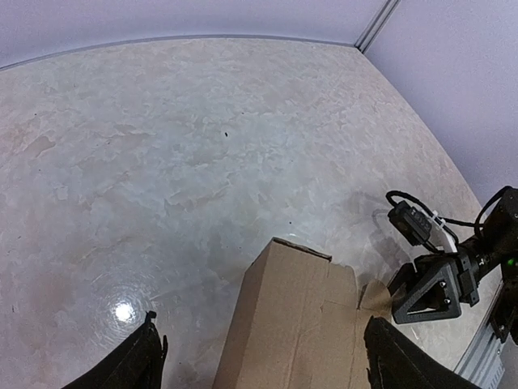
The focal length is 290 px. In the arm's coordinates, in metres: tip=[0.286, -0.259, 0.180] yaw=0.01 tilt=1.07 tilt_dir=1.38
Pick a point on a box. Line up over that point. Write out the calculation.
Box: pixel (295, 336)
Spot straight below the gripper: (198, 349)
Offset right in the image ≈ 0.050 m
Offset up in the image ≈ 0.006 m
Image right, in the arm's axes = (cos(yaw), sin(yaw)) = (cos(0.01), sin(0.01)) = (1.000, 0.010)
Image up, in the arm's axes = (-sin(yaw), cos(yaw)) = (-0.010, 1.000)
Move = offset right * image right + offset up * image up = 0.050 * (1.000, 0.010) + 0.006 * (-0.010, 1.000) = (0.050, 0.007) m
Goal = tip + move = (0.286, -0.259) + (0.050, 0.007) = (0.336, -0.252) m
Distance to move = sqrt(0.050^2 + 0.007^2) = 0.050 m
Lined up before the move (within 0.02 m)? 0.050 >= 0.02, so no
